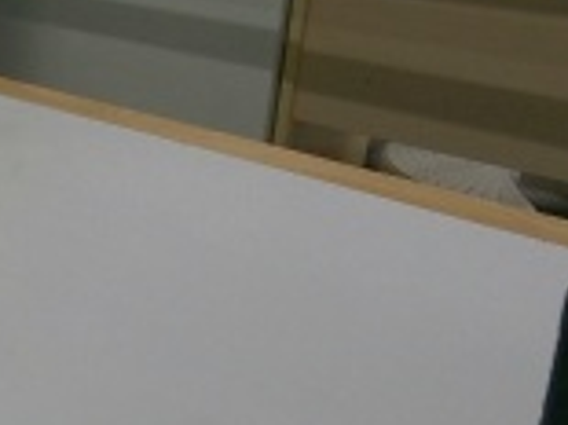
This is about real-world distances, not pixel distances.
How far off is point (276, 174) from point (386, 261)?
0.352 feet

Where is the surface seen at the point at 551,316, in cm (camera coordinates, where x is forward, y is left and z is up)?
(34.6, -10.3, -4.2)

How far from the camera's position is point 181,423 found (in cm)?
24.1

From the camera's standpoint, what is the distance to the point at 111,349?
272 millimetres

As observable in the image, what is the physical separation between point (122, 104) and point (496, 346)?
58.76 inches

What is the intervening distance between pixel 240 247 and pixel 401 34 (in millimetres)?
1189

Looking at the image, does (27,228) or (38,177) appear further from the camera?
(38,177)

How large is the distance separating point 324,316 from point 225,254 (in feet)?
0.199

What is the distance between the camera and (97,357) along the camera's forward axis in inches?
10.48

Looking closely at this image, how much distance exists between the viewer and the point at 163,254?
347mm

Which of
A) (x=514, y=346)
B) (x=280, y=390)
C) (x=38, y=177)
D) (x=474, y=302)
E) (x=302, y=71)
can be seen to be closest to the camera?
(x=280, y=390)

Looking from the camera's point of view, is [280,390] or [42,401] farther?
[280,390]

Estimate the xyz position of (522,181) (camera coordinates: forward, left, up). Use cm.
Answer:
(194.5, -51.2, 6.4)

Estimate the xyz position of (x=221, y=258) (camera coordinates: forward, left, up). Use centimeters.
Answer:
(35.3, 2.8, -2.0)

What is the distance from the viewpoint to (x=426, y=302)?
13.49 inches

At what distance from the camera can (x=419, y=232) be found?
40.9cm

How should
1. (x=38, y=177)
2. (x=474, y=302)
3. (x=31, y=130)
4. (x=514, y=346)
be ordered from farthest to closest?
(x=31, y=130), (x=38, y=177), (x=474, y=302), (x=514, y=346)

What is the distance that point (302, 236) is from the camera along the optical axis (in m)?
0.384

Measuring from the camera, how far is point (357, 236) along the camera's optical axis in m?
0.393

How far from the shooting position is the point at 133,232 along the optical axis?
364 millimetres

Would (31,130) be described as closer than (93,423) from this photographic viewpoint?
No

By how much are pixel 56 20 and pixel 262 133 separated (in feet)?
1.731

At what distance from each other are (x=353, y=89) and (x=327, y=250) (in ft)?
3.972
